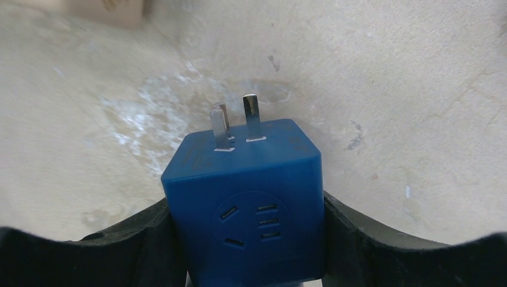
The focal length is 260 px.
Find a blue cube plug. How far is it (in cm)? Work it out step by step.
Location: (247, 203)
Opposite edges: (166, 198), (322, 186)
Span in pixels = √((322 − 166)² + (198 − 186)²) = 156 px
Actual span ≈ 5.7 cm
Depth = focal length × actual span ÷ span in pixels = 260 × 5.7 ÷ 156 = 9.5 cm
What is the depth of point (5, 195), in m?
0.177
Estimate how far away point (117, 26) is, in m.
0.145
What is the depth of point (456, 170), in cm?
17.1
